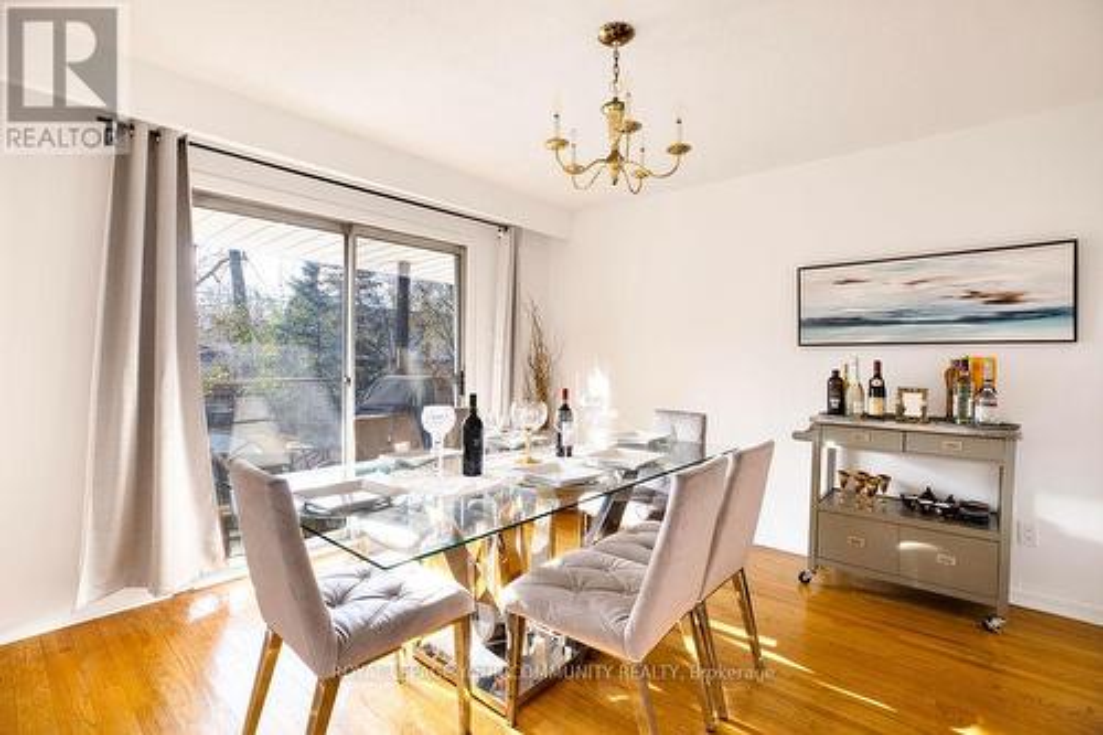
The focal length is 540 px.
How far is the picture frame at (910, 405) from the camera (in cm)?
272.5
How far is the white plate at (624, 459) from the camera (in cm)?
234.4
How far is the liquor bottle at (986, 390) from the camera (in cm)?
252.7
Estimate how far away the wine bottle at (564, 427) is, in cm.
237.9
